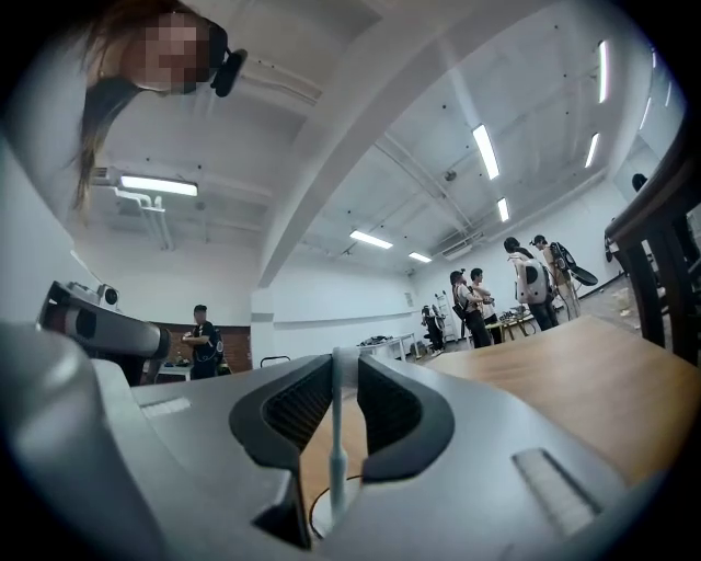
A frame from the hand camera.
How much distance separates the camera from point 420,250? Maybe 433 centimetres.
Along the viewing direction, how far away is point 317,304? It's 302 centimetres away.
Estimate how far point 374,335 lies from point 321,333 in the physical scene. approx 123 centimetres
